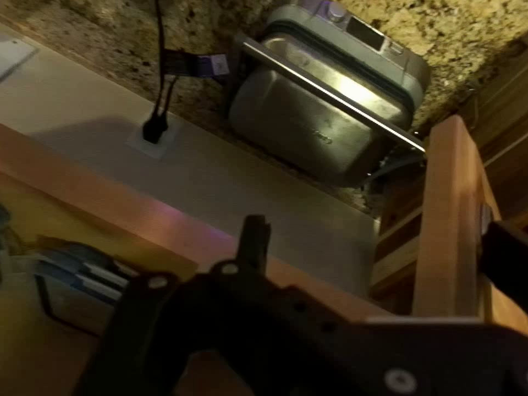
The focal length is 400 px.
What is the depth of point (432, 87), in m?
0.751
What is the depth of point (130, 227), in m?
0.353
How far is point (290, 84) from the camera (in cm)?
63.3
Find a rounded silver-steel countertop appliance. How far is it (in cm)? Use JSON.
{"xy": [326, 98], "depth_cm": 59.4}
